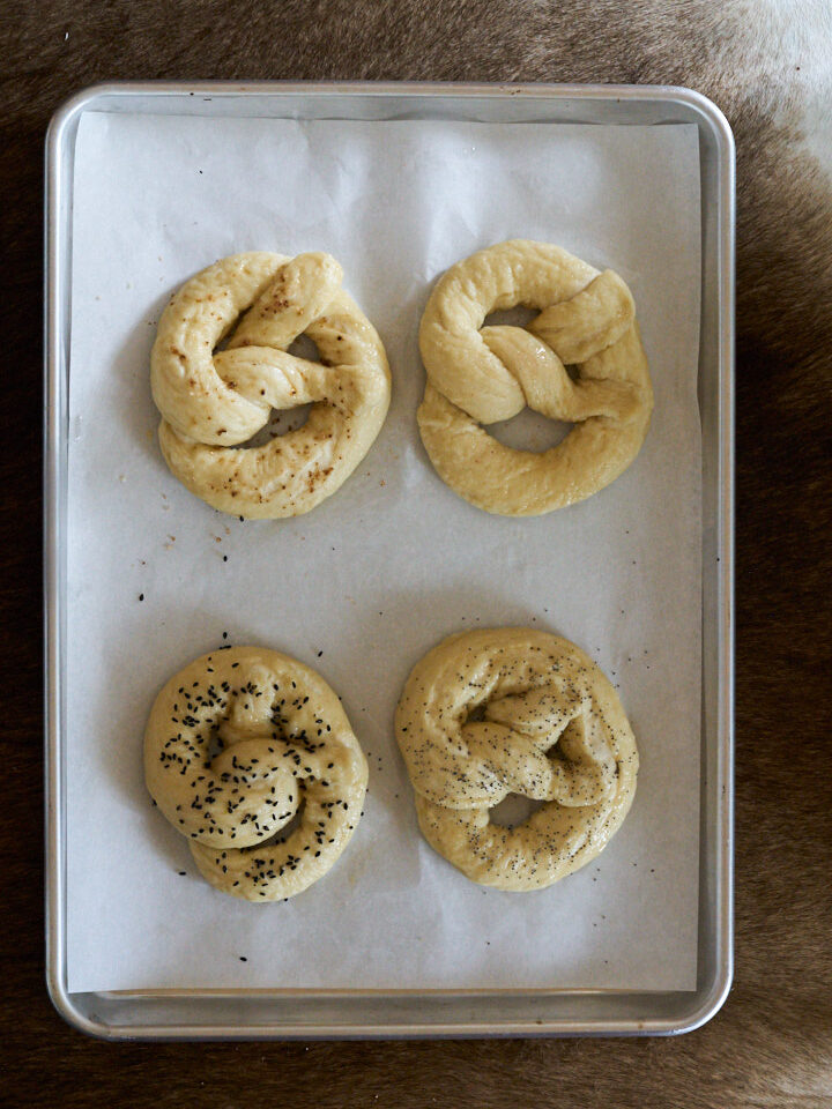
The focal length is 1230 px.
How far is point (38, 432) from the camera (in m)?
0.596
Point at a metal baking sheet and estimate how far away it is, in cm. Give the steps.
Pixel: (719, 597)
Edge pixels: (407, 1034), (442, 91)
Size in pixels = sqrt((442 - 407)^2 + (1034 - 91)^2) = 944 px
Actual size: about 45.4 cm
Distance = focal length * actual size / size in pixels = 1230 * 45.4 / 944 = 59.2 cm
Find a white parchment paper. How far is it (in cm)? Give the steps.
Pixel: (378, 550)
Edge pixels: (371, 127), (385, 987)
Size in pixels = sqrt((385 - 371)^2 + (987 - 127)^2) = 860 px
Actual size: about 41.7 cm
Distance = focal length * actual size / size in pixels = 1230 * 41.7 / 860 = 59.6 cm
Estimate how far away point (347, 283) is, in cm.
59.5
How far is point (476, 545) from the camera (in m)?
0.601
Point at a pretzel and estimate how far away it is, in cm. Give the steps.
Pixel: (533, 378)
Edge pixels: (528, 242), (535, 514)
Size in pixels = sqrt((535 - 528)^2 + (514 - 242)^2) = 272 px
Actual size: about 13.0 cm
Distance = focal length * actual size / size in pixels = 1230 * 13.0 / 272 = 58.8 cm
